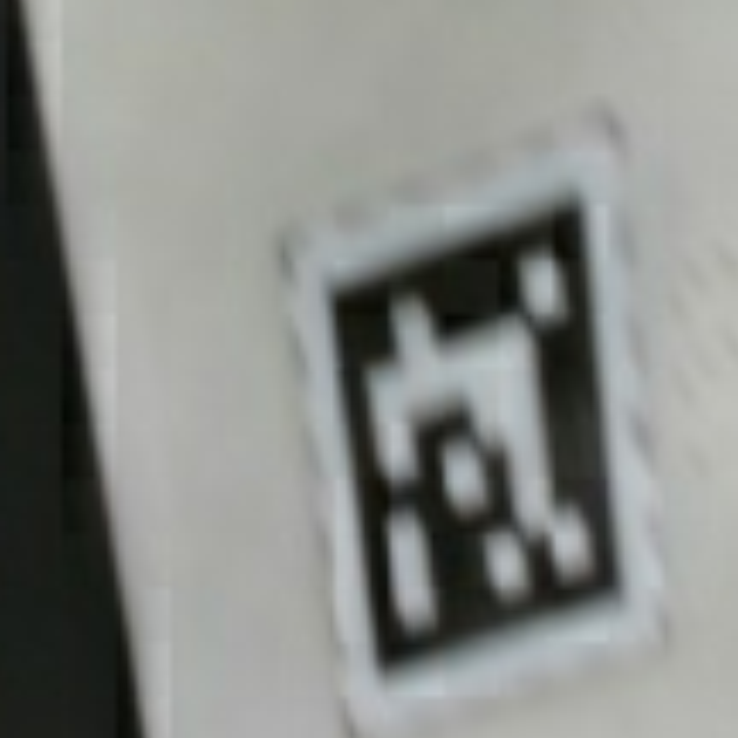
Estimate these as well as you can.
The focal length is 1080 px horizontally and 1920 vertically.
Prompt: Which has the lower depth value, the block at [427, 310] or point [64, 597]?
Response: The block at [427, 310], it seems.

